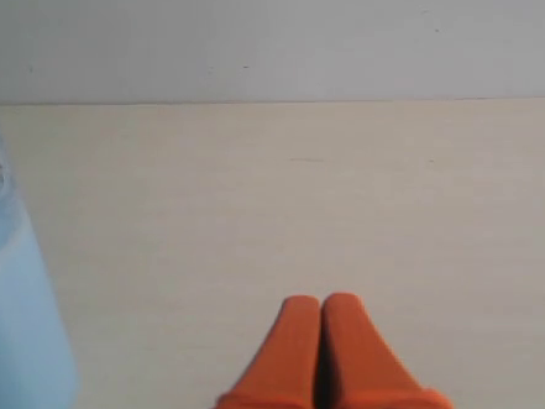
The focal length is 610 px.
Quick one: depth of point [42, 346]? 0.319 metres.
Measure how far point [42, 346] and point [68, 224] are from each other. 0.209 metres.
how far is it point [199, 391] to point [168, 164] 0.276 metres.
From the camera, how far is point [199, 391]? 0.360 metres.
Which has the larger depth value, point [9, 356] or point [68, 224]? Point [68, 224].
What's the depth of point [245, 199] in this frame? 0.525 metres.
What's the distance from my viewpoint to point [168, 164]? 0.588 metres.
